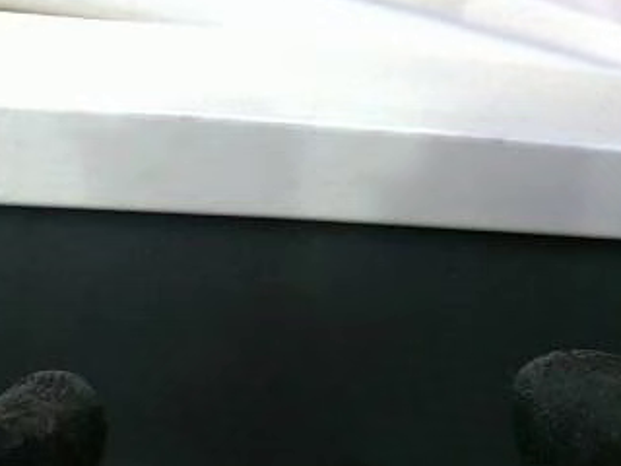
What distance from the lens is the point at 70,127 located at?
7.91 inches

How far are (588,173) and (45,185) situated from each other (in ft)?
0.486

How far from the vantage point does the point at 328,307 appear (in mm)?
207

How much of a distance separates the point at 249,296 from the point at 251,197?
29 millimetres

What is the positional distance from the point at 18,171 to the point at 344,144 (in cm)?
8.6

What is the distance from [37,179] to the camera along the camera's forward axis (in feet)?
0.687

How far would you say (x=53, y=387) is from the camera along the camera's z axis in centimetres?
9.0

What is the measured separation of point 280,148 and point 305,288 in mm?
37

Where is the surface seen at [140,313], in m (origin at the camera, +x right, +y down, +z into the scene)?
(-0.043, 0.020, 0.195)

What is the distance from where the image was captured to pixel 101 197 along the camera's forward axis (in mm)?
214

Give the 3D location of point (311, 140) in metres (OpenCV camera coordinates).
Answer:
(0.000, -0.024, 0.210)

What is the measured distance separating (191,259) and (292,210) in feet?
0.105

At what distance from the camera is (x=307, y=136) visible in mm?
209

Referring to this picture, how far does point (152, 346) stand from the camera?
189 mm

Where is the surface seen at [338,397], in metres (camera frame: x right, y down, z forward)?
(0.007, 0.039, 0.187)

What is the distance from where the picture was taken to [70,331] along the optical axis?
0.189 metres

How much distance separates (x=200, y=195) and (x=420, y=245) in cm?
6.3

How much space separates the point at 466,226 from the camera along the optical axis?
0.751 ft
